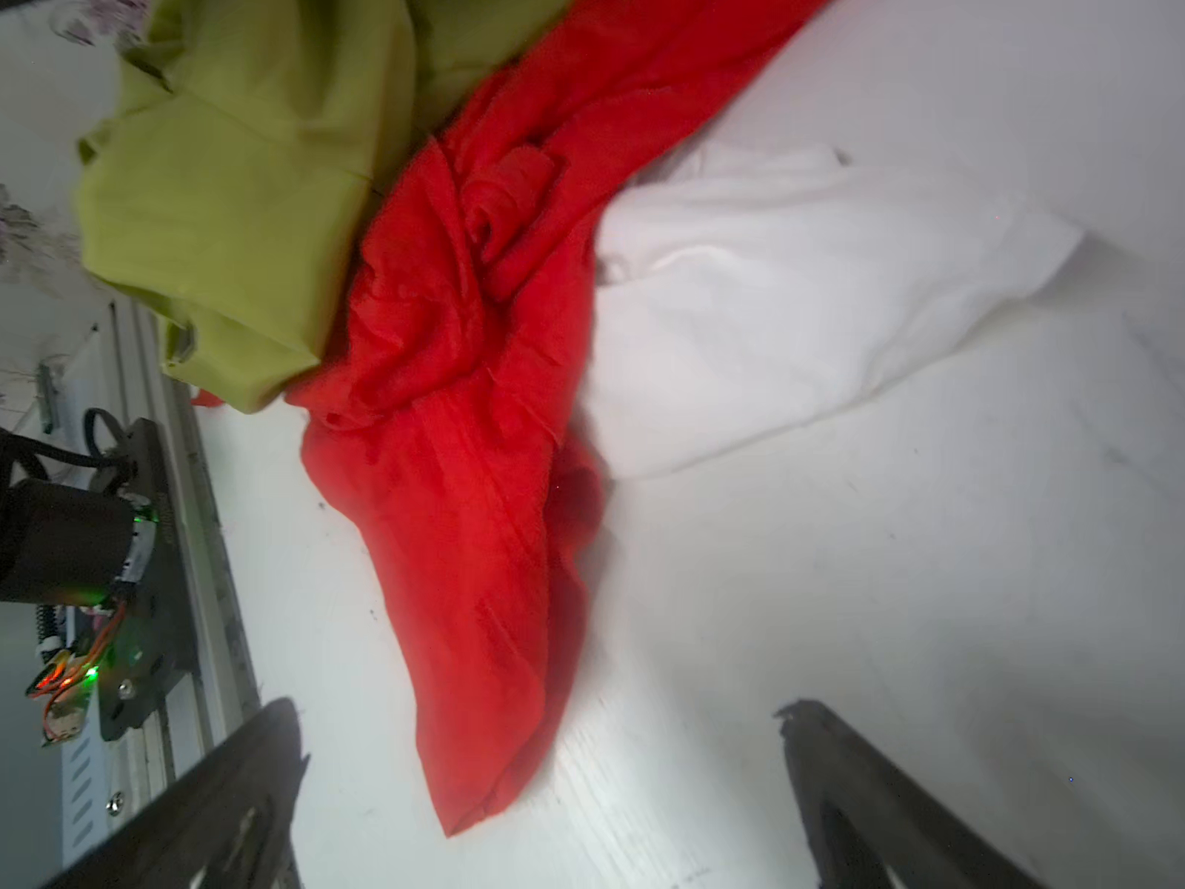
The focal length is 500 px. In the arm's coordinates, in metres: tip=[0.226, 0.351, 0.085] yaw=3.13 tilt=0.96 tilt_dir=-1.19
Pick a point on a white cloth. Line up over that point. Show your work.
White cloth: at (792, 275)
Where the gripper would land: (648, 700)
Offset right in the image ≈ 0.063 m
Offset up in the image ≈ 0.113 m
Image right, in the arm's axes = (cos(yaw), sin(yaw)) = (cos(3.13), sin(3.13)) = (-1.000, 0.012)
Image up, in the arm's axes = (-sin(yaw), cos(yaw)) = (-0.012, -1.000)
Move = offset right × image right + offset up × image up = 0.063 × (-1.000, 0.012) + 0.113 × (-0.012, -1.000) = (-0.064, -0.112) m
Goal = tip + move = (0.226, 0.351) + (-0.064, -0.112) = (0.162, 0.239) m
Length of the move = √((-0.064)² + (-0.112)²) = 0.129 m
Lined up already (within 0.02 m)? 0.129 ≥ 0.02, so no
